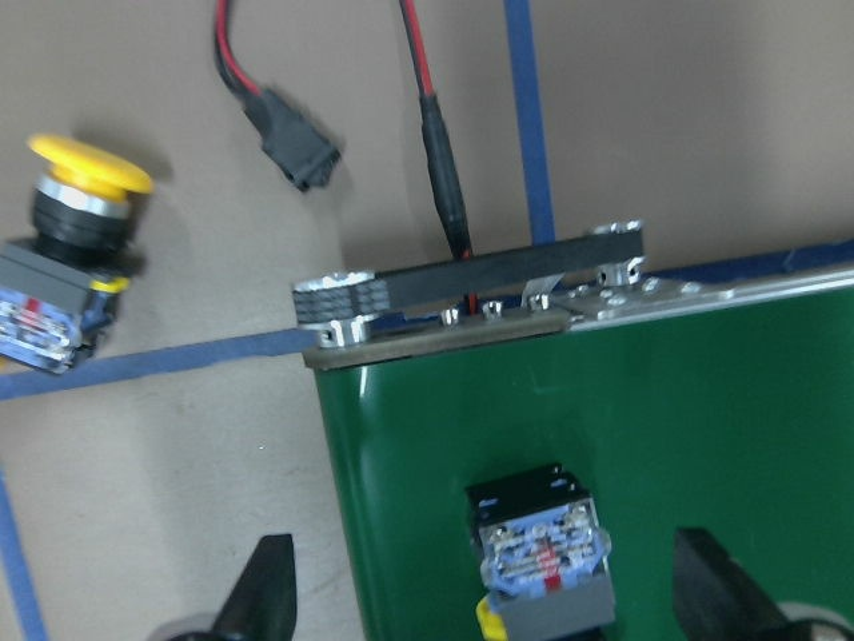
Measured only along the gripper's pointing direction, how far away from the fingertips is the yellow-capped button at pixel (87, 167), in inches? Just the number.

2.3

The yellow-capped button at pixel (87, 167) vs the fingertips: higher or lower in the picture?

higher

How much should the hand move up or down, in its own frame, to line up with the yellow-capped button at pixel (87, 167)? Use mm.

up: 104

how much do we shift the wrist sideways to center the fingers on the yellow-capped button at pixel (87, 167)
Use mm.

left: 128

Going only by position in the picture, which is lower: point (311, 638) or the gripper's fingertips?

point (311, 638)

